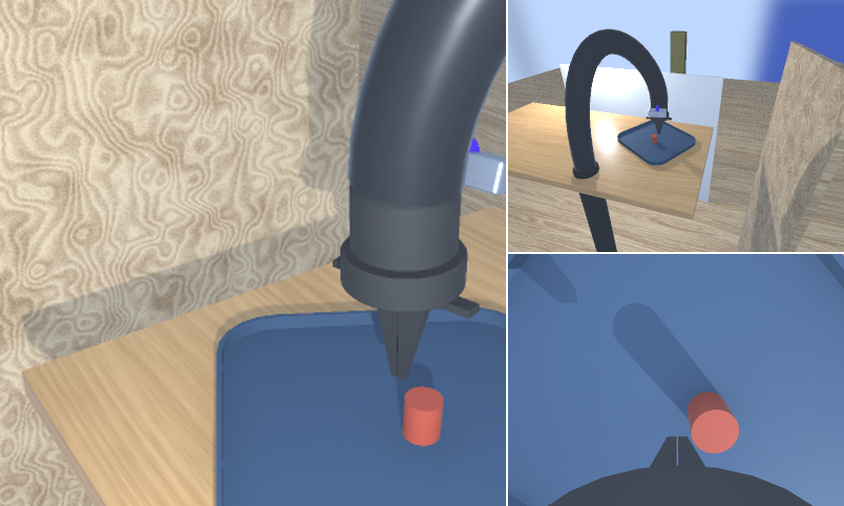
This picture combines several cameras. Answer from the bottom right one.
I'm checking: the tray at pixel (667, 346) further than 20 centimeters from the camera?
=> No.
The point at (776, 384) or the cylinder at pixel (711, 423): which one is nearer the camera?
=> The cylinder at pixel (711, 423).
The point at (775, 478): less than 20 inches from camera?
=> Yes.
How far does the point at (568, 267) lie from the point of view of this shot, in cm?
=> 15.3 centimeters.
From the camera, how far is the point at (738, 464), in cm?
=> 19.3 centimeters.
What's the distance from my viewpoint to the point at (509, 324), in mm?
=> 161 millimeters.
